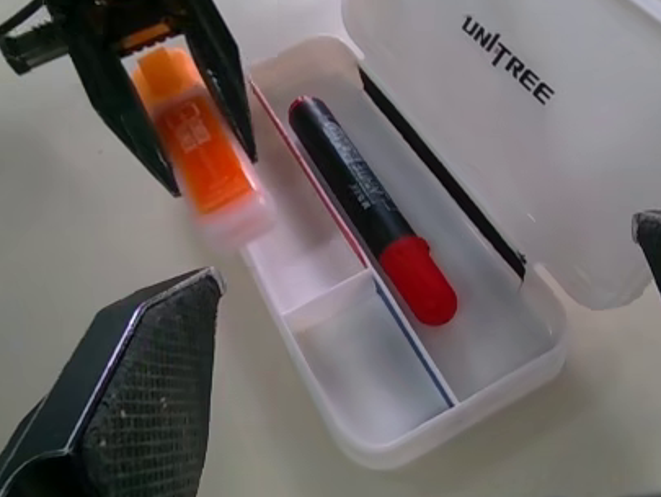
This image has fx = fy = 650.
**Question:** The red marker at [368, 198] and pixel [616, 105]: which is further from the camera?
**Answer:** the red marker at [368, 198]

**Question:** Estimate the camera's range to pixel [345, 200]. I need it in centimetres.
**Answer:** 25 cm

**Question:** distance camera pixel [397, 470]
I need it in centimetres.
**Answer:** 21 cm

